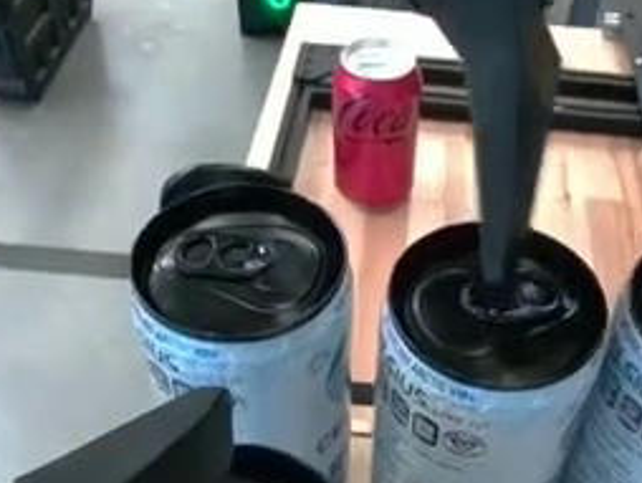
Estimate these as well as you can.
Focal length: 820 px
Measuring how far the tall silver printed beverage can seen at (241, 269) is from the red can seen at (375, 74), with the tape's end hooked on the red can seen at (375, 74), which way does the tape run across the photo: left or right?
left

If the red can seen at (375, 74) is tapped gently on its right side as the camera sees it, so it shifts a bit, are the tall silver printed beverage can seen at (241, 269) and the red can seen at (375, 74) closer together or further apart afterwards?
closer together

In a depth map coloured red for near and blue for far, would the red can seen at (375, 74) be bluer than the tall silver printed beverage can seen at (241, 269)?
yes

